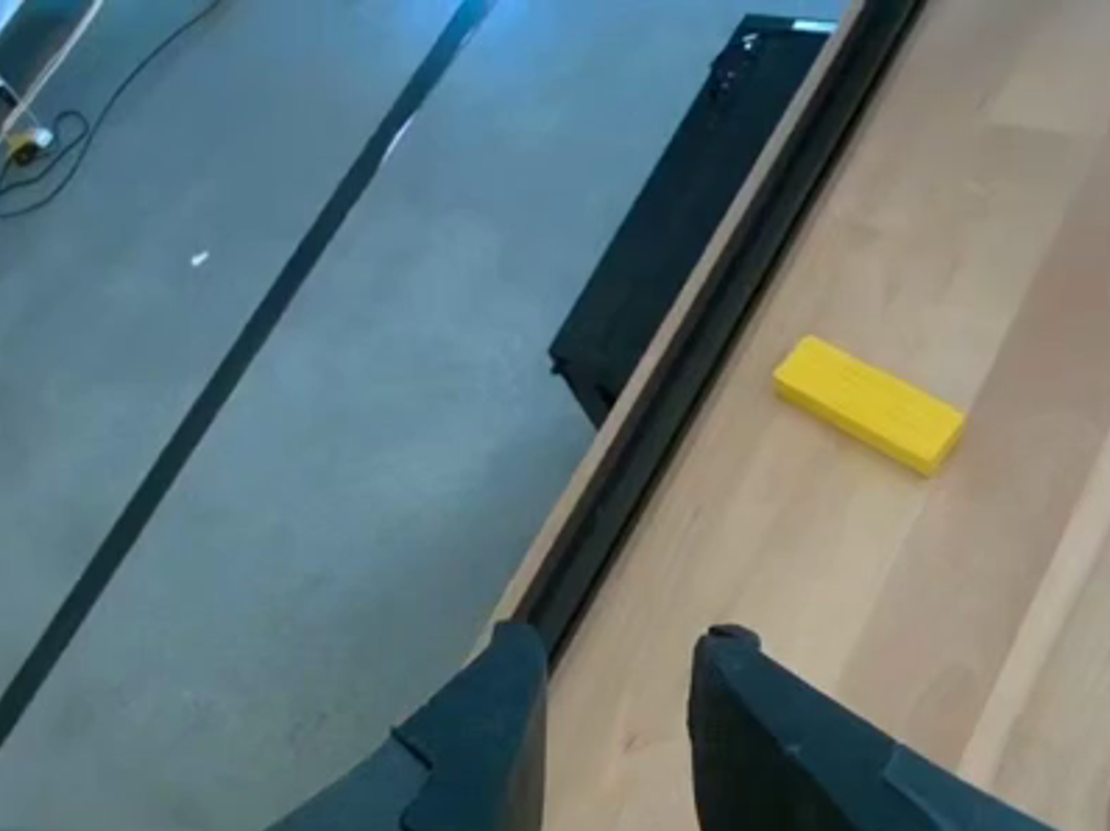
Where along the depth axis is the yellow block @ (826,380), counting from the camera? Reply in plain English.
The range from the camera to the yellow block @ (826,380) is 364 mm.
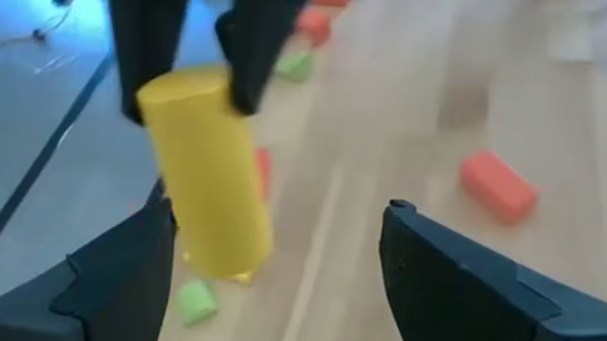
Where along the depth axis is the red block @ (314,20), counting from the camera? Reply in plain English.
The range from the camera to the red block @ (314,20) is 640 mm.
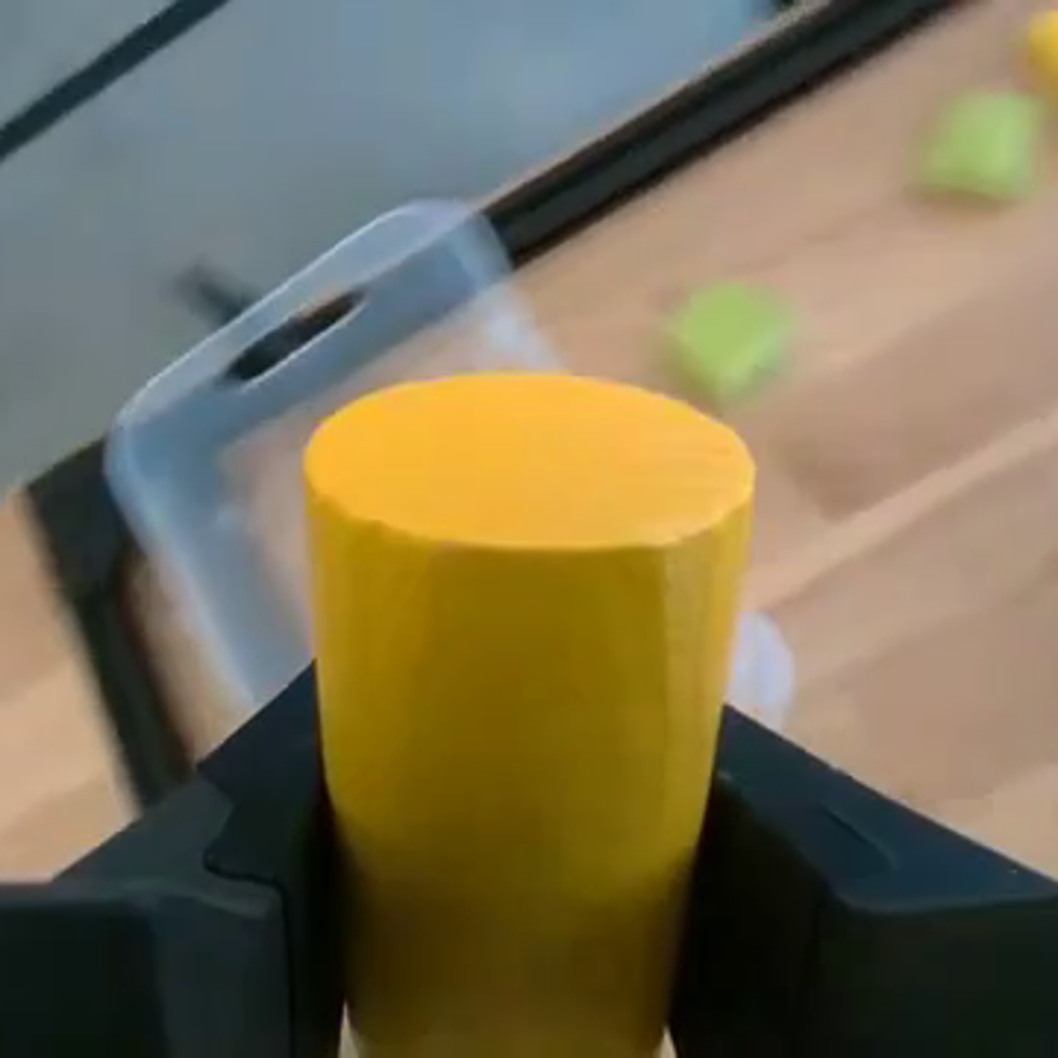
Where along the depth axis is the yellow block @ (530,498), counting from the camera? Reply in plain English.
The range from the camera to the yellow block @ (530,498) is 60 mm.
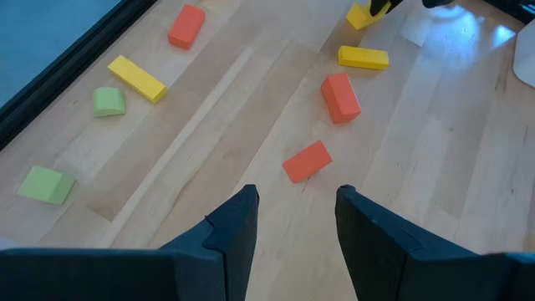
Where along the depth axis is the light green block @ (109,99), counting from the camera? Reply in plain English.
The range from the camera to the light green block @ (109,99) is 318 mm.
